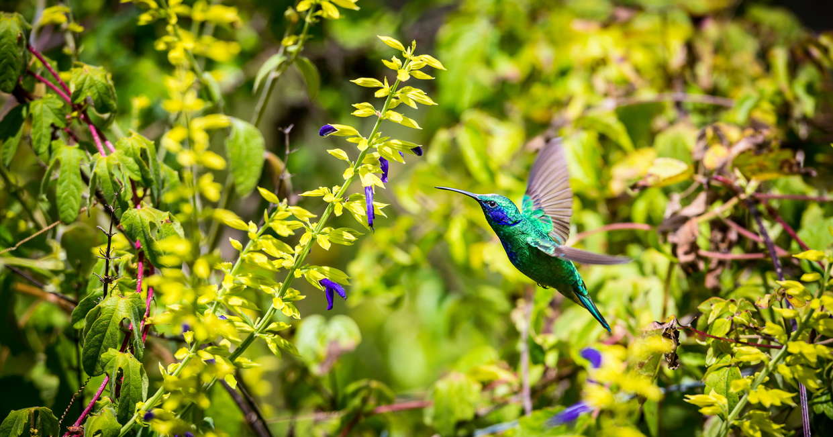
(1) Identify whichever of the twig at 669,97 and the reddish branch at 69,101 lies farther from the camera.
1) the twig 2) the reddish branch
Solution: 1
